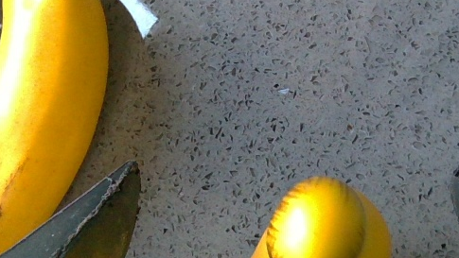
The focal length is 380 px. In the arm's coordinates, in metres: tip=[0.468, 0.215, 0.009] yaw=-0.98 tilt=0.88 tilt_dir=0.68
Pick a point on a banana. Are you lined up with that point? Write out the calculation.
Banana: pixel (28, 135)
Where the gripper would land if it went straight down: (298, 192)
Offset right in the picture ≈ -0.096 m
Offset up in the picture ≈ 0.016 m
Picture right, in the arm's axes = (cos(yaw), sin(yaw)) = (cos(-0.98), sin(-0.98)) = (0.557, -0.830)
Picture up, in the arm's axes = (-sin(yaw), cos(yaw)) = (0.830, 0.557)
Move = offset right × picture right + offset up × picture up = -0.096 × (0.557, -0.830) + 0.016 × (0.830, 0.557) = (-0.040, 0.089) m
Target = tip + move = (0.468, 0.215) + (-0.040, 0.089) = (0.428, 0.304) m
Length of the move = √((-0.040)² + 0.089²) = 0.098 m
Lined up (within 0.02 m)? 0.098 ≥ 0.02, so no
